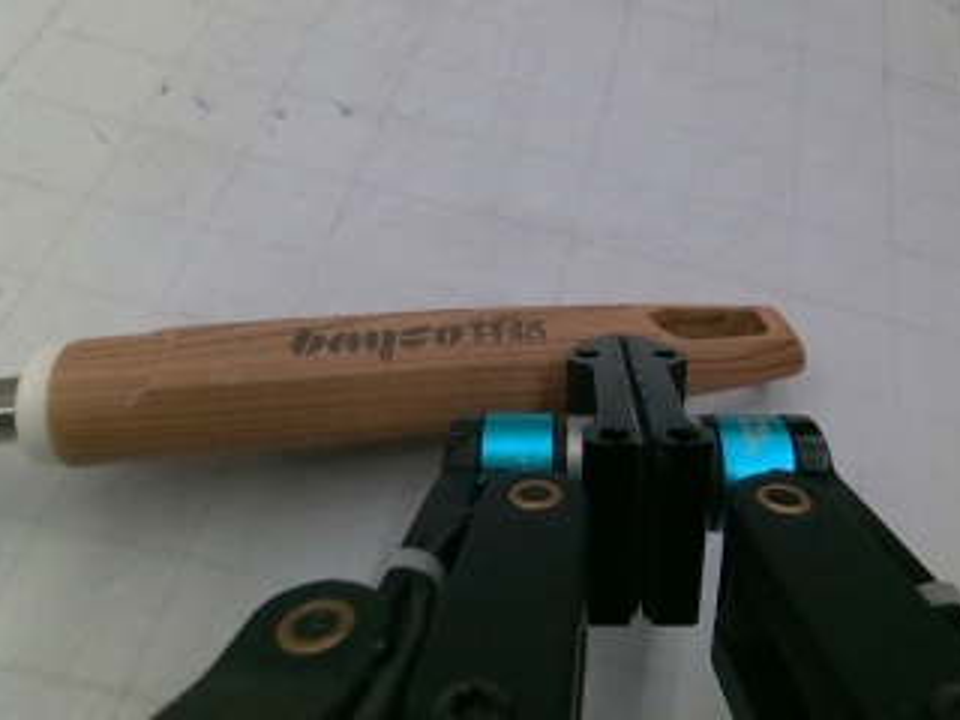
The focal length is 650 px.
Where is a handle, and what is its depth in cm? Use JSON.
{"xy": [376, 373], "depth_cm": 9.9}
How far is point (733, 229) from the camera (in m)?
0.145
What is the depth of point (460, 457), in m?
0.078
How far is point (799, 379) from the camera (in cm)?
13.1
